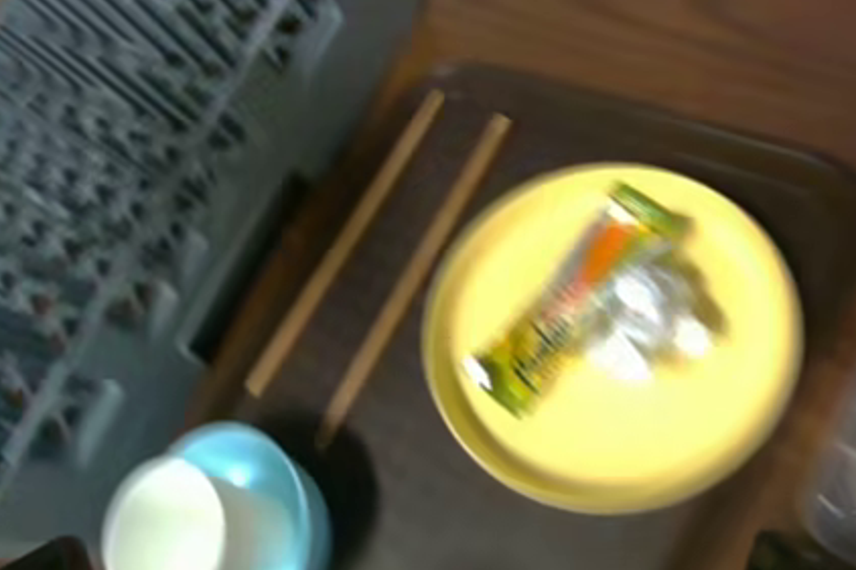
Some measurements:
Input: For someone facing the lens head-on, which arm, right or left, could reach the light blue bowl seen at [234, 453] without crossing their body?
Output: right
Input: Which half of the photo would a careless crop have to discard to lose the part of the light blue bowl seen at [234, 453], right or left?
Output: left
